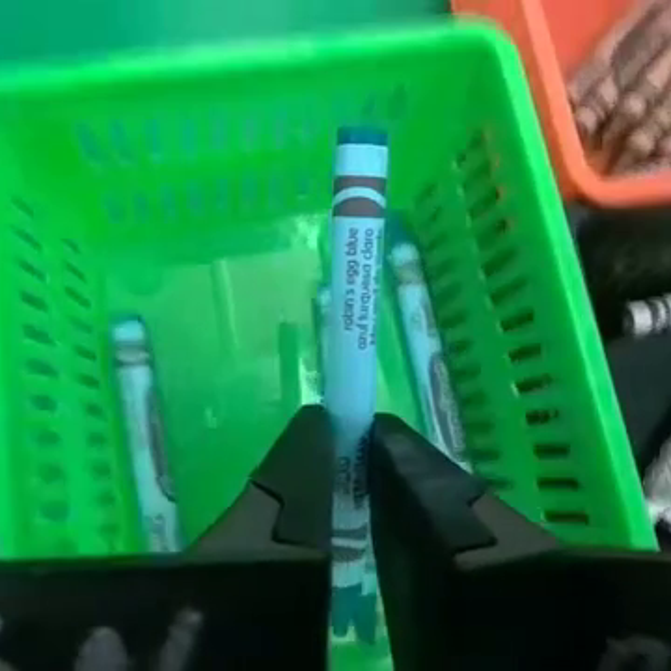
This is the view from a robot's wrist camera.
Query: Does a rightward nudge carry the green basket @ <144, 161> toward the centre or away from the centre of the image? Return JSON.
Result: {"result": "toward the centre"}
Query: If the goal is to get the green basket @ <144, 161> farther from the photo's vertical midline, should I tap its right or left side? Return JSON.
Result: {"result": "right"}
